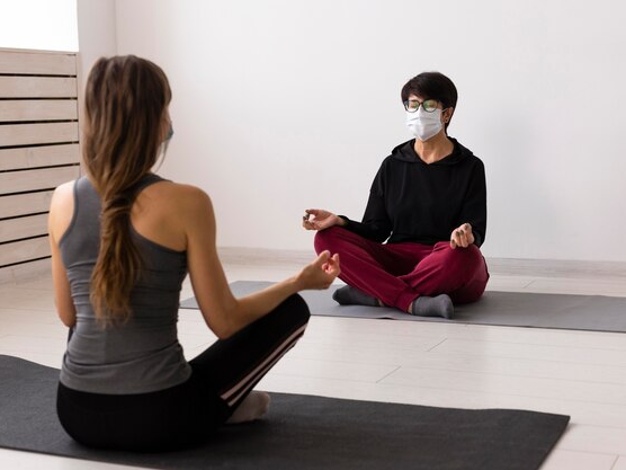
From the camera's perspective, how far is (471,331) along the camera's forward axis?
3.72m

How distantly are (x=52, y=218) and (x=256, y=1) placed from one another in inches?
128

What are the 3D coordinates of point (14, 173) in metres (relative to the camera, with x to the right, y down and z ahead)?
(-1.39, -0.29, 5.01)

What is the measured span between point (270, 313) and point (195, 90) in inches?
131

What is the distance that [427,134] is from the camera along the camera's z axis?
4.28 meters

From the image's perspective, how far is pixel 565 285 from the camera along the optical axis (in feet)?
15.3

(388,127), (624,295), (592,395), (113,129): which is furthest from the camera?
(388,127)

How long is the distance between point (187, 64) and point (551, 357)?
294 centimetres

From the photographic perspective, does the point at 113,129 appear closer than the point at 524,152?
Yes

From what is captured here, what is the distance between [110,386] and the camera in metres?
2.28

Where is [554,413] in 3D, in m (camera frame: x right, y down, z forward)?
(0.60, 0.44, 2.69)

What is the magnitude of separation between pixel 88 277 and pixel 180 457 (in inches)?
17.4

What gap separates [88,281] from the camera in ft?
7.48

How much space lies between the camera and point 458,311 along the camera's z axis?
4.07m

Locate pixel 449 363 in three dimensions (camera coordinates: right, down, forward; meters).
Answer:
(0.41, 0.39, 3.25)

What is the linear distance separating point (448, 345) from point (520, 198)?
1.62 metres

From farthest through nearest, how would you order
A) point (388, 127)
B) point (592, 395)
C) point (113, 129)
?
point (388, 127) > point (592, 395) > point (113, 129)

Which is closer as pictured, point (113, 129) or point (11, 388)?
point (113, 129)

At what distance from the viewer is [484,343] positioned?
3538mm

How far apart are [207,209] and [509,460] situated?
32.8 inches

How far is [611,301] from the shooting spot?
13.8 ft

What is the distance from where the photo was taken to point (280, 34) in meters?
5.34

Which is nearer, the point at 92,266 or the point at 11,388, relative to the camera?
the point at 92,266
